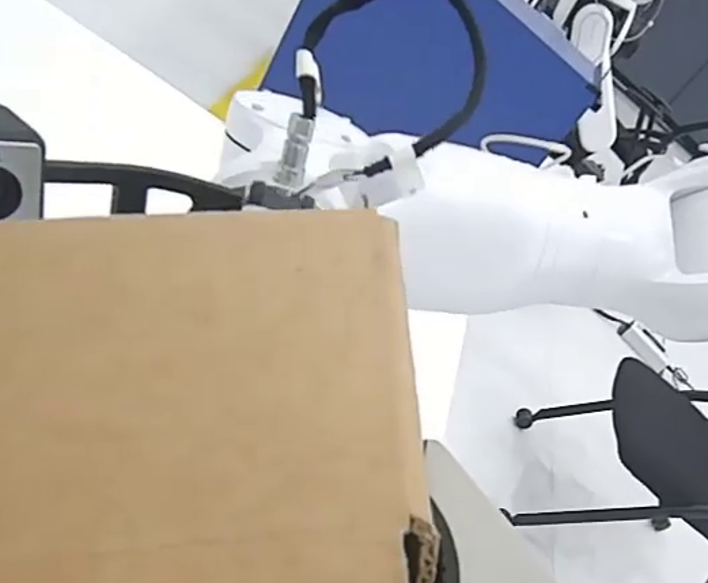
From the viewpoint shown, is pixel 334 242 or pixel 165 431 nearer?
pixel 165 431

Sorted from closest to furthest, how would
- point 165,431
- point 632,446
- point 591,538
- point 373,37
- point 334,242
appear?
point 165,431
point 334,242
point 632,446
point 373,37
point 591,538

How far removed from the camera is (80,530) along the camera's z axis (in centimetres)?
7.1

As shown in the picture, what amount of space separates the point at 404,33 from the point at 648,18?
1.32 m

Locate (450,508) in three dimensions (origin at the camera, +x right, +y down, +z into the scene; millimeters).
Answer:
(16, 36, 104)

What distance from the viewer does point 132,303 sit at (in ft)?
0.35

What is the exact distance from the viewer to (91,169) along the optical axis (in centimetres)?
26.3

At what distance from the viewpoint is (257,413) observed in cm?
8.6

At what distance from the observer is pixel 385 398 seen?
8.8cm

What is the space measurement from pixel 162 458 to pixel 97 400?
15 millimetres

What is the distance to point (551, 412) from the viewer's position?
1.83 meters

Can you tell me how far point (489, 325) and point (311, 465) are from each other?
7.075 feet

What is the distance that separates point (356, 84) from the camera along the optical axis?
1.57m

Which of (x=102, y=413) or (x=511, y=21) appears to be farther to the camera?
(x=511, y=21)

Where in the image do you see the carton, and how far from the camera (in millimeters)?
(109,564), 68 millimeters

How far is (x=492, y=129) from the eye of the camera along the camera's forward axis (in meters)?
1.53

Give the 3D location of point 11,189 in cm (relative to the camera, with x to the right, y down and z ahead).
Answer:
(-10.8, -3.1, 22.4)

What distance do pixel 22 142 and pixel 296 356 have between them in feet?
0.54
